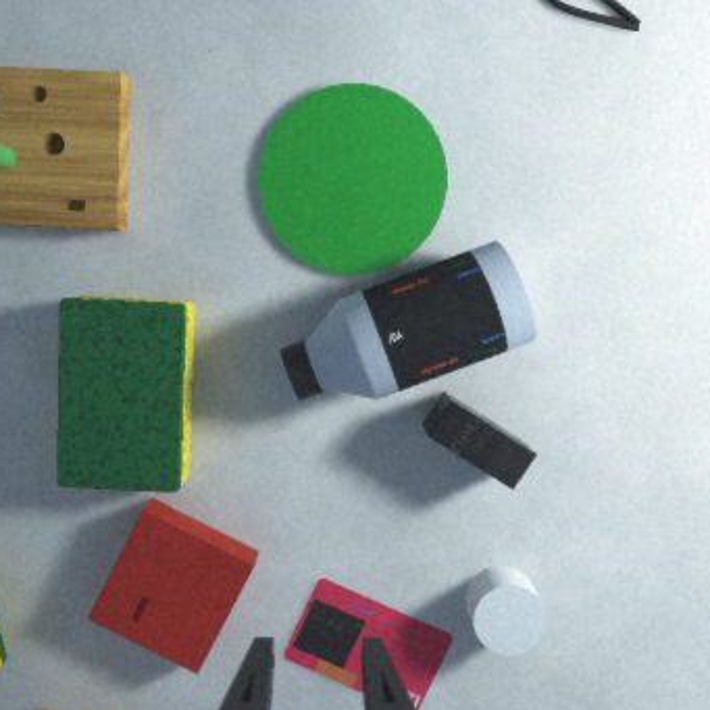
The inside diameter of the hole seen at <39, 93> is 0.3 inches.
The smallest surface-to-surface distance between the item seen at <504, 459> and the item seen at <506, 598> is 2.1 inches.
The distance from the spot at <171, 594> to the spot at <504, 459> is 7.8 inches.
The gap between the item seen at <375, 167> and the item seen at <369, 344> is 0.5 inches.
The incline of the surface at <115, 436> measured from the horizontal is 0 degrees.
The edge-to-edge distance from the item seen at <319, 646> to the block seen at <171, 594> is 1.5 inches.
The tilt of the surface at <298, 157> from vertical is 90 degrees.
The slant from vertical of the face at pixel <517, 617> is 90 degrees.
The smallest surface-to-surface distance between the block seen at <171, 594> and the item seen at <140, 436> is 0.5 inches.
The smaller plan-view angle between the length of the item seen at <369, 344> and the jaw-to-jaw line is 21 degrees.
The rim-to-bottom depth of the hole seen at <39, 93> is 0.3 inches.
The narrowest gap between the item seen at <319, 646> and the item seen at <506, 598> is 0.6 inches.
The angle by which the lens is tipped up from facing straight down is 7 degrees.
